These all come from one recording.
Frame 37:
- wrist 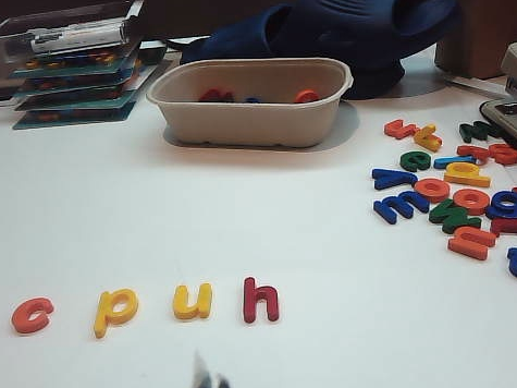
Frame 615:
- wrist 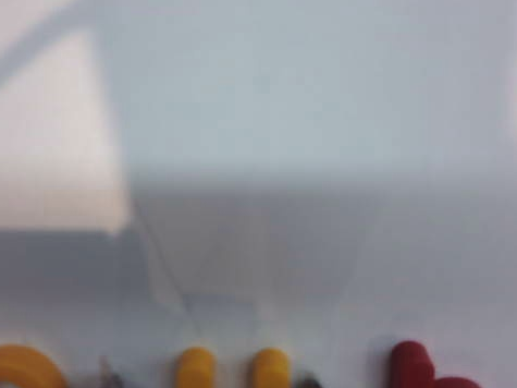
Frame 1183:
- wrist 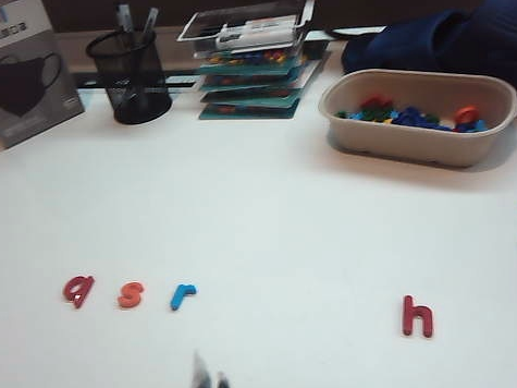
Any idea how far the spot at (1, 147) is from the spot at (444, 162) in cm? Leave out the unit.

56.7

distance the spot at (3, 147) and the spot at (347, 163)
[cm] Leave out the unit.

47.1

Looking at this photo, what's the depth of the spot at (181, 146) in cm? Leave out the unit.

60.5

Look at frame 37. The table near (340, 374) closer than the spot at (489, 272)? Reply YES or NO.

YES

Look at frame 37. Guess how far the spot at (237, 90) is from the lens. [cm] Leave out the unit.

52.5

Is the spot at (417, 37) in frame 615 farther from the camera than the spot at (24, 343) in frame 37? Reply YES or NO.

NO

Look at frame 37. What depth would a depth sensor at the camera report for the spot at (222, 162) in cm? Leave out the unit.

44.1

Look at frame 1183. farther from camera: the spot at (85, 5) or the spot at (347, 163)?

spot at (85, 5)

